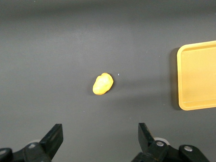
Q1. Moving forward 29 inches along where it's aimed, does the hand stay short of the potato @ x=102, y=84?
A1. no

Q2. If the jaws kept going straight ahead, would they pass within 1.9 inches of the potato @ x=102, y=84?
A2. yes

